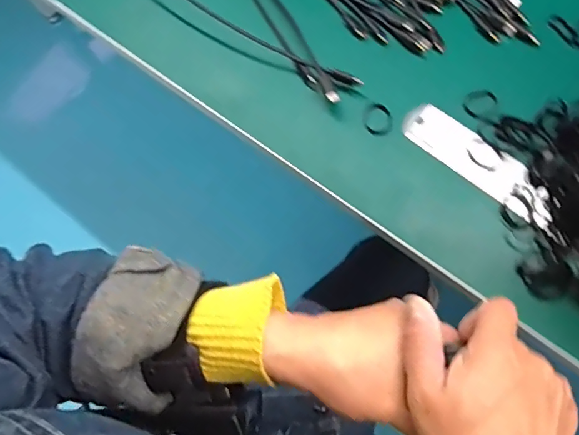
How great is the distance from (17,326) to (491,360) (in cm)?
24.7

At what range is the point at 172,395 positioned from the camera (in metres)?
0.317

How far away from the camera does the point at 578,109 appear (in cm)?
35.5

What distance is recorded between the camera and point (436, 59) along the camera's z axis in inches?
15.91

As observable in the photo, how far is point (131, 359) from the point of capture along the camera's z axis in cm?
27.8

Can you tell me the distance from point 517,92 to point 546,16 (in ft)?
0.291

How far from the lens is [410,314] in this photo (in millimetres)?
260

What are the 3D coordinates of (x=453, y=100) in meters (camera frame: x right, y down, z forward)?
(0.140, -0.099, 0.385)

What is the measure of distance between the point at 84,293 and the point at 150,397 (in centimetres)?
7.3

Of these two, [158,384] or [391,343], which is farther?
[158,384]

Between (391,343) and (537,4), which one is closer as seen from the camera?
(391,343)

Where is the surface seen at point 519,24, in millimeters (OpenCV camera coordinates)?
(207, -173, 398)

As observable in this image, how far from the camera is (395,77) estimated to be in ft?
1.317

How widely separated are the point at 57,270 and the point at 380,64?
291 mm

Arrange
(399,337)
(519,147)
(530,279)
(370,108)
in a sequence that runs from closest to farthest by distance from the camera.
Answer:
(399,337) < (530,279) < (519,147) < (370,108)

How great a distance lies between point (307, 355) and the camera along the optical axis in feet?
0.883

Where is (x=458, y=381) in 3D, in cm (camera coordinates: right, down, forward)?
(8.4, 8.1, 23.0)

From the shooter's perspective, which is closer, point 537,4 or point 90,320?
point 90,320

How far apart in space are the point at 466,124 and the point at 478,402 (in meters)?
0.233

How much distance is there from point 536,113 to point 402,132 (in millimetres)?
110

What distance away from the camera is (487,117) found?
1.227 ft

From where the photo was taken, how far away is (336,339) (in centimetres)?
27.2

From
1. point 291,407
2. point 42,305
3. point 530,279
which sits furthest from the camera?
point 291,407
